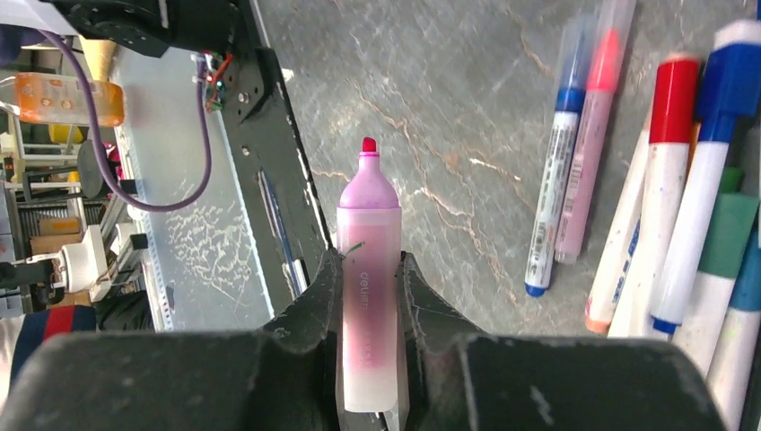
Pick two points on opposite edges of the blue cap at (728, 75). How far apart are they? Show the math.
Actual span ≈ 4.1 cm
Edge pixels: (728, 24), (728, 141)
Apparent span = 141 - 24 = 117 px
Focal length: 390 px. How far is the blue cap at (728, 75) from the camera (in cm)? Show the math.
Distance = focal length × actual span / apparent span = 390 × 4.1 / 117 = 13.7 cm
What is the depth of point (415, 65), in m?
0.25
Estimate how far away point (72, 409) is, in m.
0.03
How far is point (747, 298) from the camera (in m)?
0.14
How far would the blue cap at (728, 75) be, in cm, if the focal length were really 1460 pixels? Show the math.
Distance = focal length × actual span / apparent span = 1460 × 4.1 / 117 = 51.2 cm
